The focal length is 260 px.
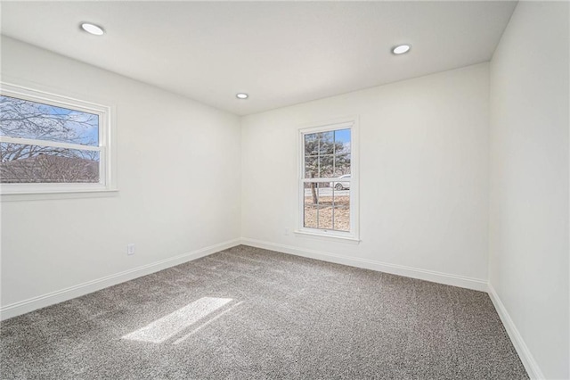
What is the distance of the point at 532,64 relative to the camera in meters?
1.64

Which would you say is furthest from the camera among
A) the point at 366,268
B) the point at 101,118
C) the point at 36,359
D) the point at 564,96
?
the point at 366,268

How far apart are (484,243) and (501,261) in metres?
0.54

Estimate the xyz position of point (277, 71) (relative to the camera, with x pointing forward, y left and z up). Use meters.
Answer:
(2.94, 0.09, 1.35)

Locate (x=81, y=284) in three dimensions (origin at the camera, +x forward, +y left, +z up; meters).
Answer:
(2.71, 2.15, -0.99)

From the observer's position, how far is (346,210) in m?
3.79

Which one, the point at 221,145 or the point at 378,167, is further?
the point at 221,145

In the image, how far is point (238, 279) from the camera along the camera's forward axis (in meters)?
3.13

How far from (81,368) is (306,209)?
3.15 m

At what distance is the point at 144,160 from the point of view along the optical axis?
3.29 meters

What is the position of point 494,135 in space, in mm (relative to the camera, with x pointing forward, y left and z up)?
(2506, -2046, 534)

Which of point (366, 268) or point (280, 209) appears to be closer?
point (366, 268)

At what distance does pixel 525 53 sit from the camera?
5.75 feet

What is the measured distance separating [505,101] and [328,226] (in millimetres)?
2526

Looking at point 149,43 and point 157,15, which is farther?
point 149,43

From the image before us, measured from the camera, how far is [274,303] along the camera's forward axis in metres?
2.52

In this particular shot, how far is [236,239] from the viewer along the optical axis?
4.74m

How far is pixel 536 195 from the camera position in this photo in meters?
1.56

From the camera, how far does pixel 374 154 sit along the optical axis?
3.44m

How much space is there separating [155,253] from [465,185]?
3.89 m

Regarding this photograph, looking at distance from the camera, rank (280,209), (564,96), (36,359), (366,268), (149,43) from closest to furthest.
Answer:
(564,96)
(36,359)
(149,43)
(366,268)
(280,209)

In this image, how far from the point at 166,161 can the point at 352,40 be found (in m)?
2.73

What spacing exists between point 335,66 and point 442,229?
223cm
